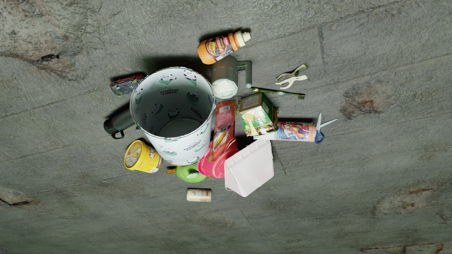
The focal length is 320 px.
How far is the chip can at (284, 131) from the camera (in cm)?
115.4
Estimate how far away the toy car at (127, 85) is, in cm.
102.1
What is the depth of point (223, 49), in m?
0.858
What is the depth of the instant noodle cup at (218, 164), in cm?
122.7
